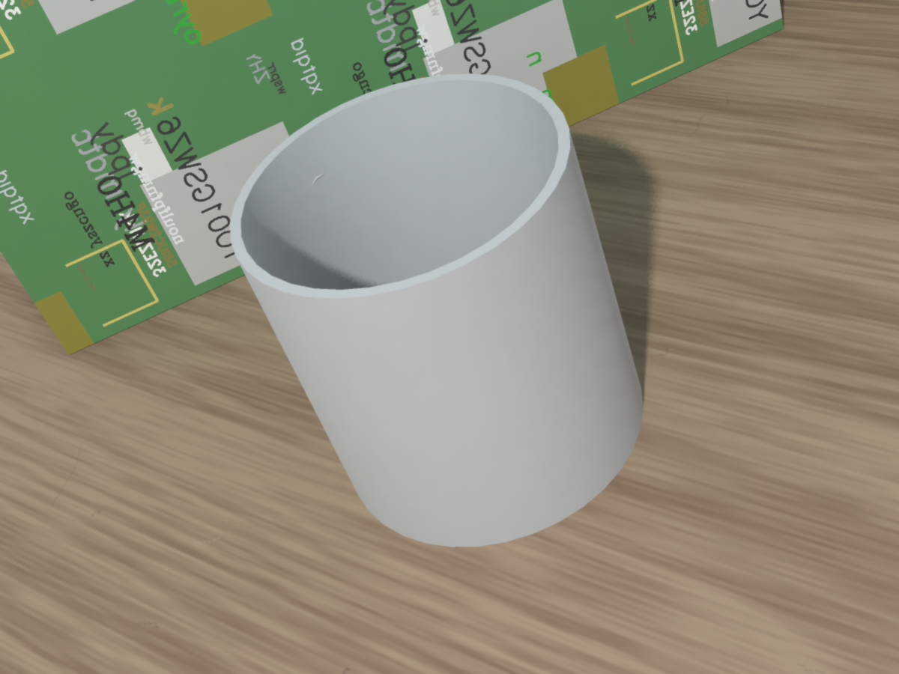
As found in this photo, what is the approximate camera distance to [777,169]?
1.492 ft

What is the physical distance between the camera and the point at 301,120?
0.470m

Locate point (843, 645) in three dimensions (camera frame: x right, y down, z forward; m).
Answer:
(0.094, 0.073, 0.319)

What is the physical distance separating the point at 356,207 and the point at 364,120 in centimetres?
2.7

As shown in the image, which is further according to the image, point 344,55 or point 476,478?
point 344,55

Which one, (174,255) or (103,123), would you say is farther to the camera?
(174,255)

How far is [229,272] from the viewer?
1.627 ft

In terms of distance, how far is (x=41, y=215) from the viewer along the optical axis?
0.458 metres

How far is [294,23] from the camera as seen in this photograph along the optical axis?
0.448 m

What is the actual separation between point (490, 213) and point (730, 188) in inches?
3.89

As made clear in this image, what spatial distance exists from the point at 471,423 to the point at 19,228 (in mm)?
201

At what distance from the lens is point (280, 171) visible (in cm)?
37.1

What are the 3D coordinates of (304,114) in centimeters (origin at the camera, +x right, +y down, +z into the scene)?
(-5.1, -7.8, 46.9)

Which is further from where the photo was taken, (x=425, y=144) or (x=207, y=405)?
(x=207, y=405)

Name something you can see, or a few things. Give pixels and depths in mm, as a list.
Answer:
- mug [462,347]: 324 mm

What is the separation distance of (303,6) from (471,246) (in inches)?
4.10

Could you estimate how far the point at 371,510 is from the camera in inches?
15.39

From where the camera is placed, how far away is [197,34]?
0.440 meters
